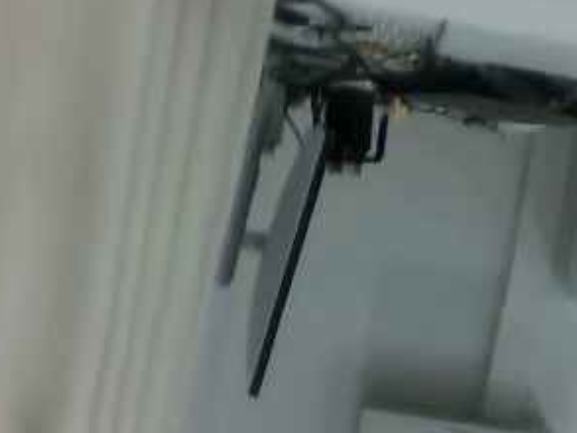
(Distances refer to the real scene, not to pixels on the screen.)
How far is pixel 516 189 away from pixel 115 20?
2364mm

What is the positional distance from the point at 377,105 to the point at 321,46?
0.444m

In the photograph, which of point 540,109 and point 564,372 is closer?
point 540,109

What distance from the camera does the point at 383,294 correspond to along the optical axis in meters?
2.985

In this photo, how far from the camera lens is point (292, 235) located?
1.590m

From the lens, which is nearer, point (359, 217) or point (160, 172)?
point (160, 172)

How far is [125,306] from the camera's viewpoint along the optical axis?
28.07 inches

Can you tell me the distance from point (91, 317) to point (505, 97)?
3.511 feet

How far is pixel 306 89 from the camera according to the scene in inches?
80.57

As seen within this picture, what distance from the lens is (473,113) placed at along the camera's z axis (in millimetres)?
1767

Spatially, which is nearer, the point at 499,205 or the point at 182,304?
the point at 182,304

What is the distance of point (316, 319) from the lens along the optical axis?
118.18 inches

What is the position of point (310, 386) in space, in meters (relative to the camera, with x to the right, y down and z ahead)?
(0.054, 0.432, 3.018)

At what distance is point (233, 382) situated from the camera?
3.029 metres

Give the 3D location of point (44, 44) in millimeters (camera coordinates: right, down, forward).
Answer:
(-128, -90, 654)

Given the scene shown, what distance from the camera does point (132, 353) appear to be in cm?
73.1

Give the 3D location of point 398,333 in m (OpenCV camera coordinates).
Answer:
(0.277, 0.295, 2.992)

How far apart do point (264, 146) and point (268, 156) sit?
1.9 centimetres

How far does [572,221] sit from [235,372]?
925 millimetres

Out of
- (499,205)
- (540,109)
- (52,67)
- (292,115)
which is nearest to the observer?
(52,67)

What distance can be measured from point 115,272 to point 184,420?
141mm

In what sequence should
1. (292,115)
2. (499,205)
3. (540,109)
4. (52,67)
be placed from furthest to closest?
(499,205) → (292,115) → (540,109) → (52,67)

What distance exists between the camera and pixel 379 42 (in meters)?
1.476
